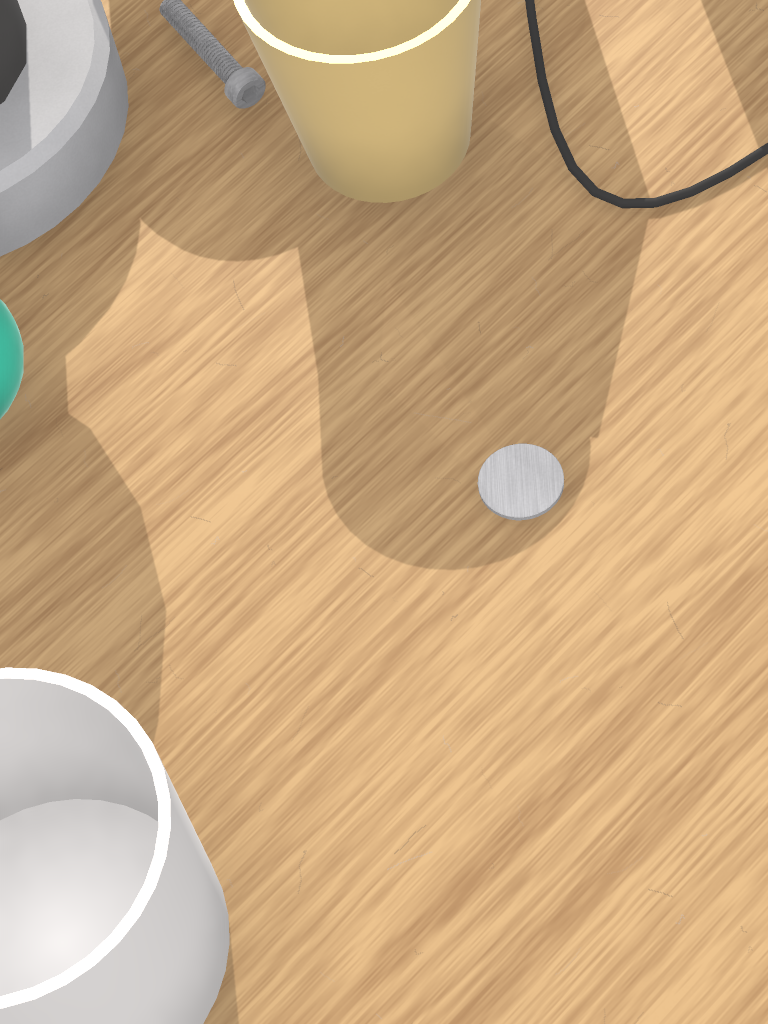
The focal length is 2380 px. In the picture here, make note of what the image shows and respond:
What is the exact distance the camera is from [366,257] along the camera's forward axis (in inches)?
28.70

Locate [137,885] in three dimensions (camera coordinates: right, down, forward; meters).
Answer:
(-0.065, 0.098, 0.628)

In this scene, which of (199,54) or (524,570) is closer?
(524,570)

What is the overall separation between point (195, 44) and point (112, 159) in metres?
0.050

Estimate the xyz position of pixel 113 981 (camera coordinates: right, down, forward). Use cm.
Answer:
(-6.3, 10.9, 55.3)

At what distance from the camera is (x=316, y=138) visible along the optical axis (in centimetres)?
71.5

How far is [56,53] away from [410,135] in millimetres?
119

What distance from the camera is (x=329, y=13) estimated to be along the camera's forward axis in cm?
73.6

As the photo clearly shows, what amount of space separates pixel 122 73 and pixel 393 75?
12.5cm

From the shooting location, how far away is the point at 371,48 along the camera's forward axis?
75.2 centimetres

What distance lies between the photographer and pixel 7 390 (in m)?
0.689

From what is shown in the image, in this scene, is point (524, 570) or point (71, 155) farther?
point (71, 155)

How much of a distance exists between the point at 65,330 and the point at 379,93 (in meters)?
0.125

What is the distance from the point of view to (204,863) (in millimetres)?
599

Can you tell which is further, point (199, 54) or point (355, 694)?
point (199, 54)

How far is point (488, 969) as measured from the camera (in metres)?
0.609

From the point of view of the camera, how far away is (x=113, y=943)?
1.780 ft

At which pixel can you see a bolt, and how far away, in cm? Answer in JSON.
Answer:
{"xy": [215, 55], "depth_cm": 76.5}
